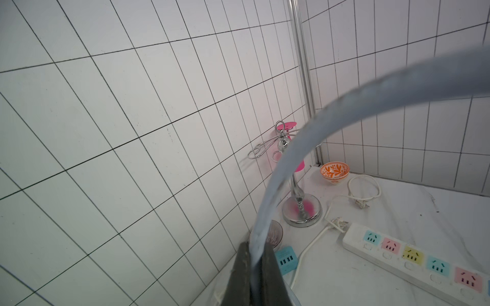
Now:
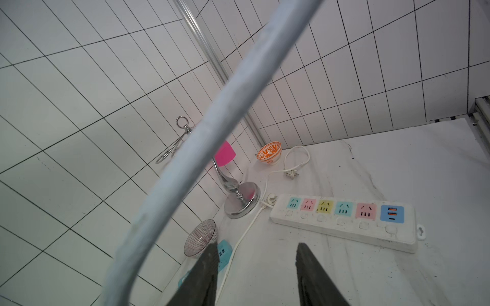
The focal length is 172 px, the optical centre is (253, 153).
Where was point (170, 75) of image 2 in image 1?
[268, 74]
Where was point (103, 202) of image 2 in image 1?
[198, 179]
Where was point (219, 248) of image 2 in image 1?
[285, 253]
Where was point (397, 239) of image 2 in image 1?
out of view
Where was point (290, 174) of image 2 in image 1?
[361, 203]
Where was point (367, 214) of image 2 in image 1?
[471, 283]
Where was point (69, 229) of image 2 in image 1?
[172, 196]
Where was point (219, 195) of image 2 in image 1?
hidden
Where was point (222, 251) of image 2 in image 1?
[290, 257]
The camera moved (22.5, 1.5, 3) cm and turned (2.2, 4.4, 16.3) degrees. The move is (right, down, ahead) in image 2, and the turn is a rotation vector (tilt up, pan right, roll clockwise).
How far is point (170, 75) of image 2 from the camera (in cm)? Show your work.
Match in image 1: (268, 74)
Lens distortion: small
Without the rotation = (268, 74) rotated by (-2.2, -4.4, -16.3) degrees = (233, 83)
Parallax in x = 233 - 170 = 63 px
Pixels from centre = 233 - 253 = -20 px
Depth = (focal length · move right - pixels from centre · move ahead) / parallax = (172 · 22.5 - (-20) · 3) / 63 = (3870 - (-60)) / 63 = 3930 / 63 = 62.4 cm
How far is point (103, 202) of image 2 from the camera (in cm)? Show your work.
Match in image 1: (198, 179)
Lens distortion: small
Without the rotation = (198, 179) rotated by (-2.2, -4.4, -16.3) degrees = (194, 203)
Parallax in x = 194 - 103 = 91 px
Pixels from centre = 194 - 253 = -59 px
Depth = (focal length · move right - pixels from centre · move ahead) / parallax = (172 · 22.5 - (-59) · 3) / 91 = (3870 - (-177)) / 91 = 4047 / 91 = 44.5 cm
